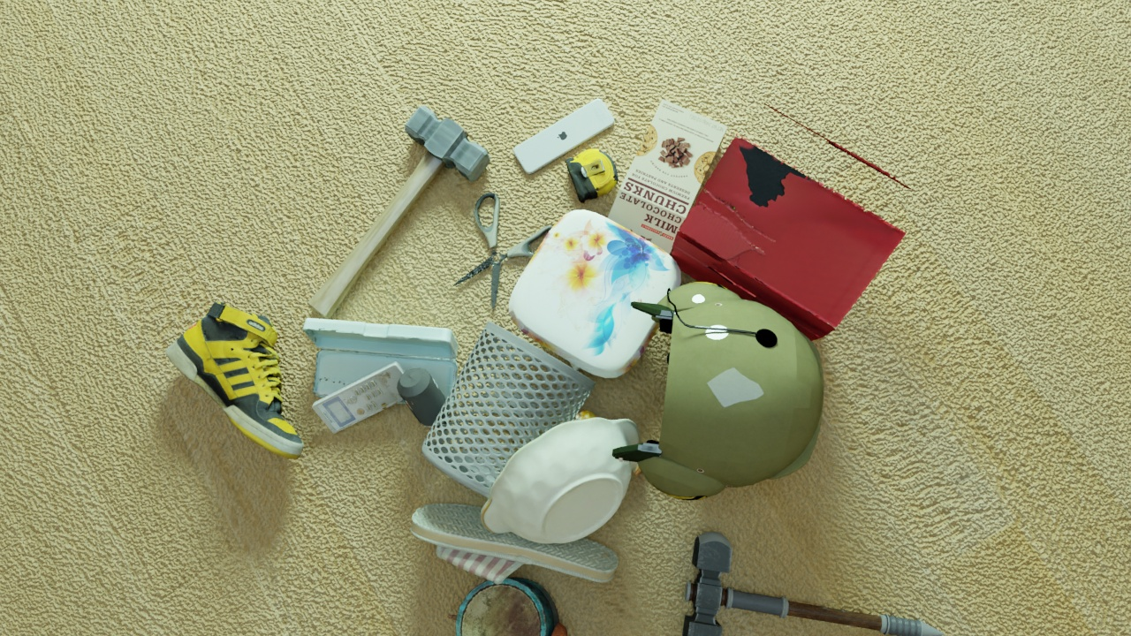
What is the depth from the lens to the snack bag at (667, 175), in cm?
109.4
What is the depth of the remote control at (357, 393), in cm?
107.1
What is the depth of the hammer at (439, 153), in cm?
112.2
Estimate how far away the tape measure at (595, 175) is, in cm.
111.9
